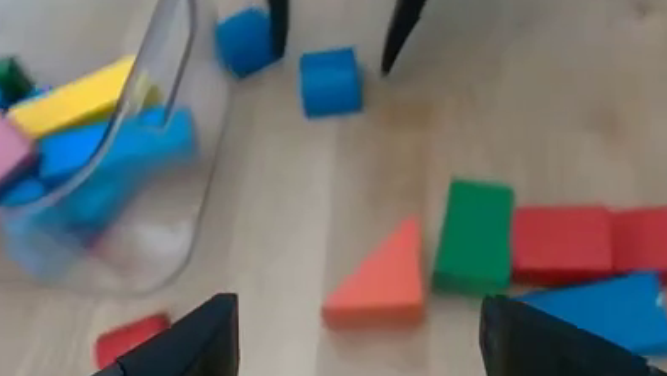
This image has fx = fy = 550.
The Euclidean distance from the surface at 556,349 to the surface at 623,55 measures 27.0 centimeters.
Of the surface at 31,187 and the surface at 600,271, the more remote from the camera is the surface at 31,187.
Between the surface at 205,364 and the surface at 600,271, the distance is 18.7 centimeters.
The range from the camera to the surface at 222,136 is 30.2 centimeters.
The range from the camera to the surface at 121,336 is 22.9 centimeters.
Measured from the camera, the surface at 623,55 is 30.1 centimeters away.
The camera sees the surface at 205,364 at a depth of 7.9 centimeters.
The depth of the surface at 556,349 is 7.9 centimeters.
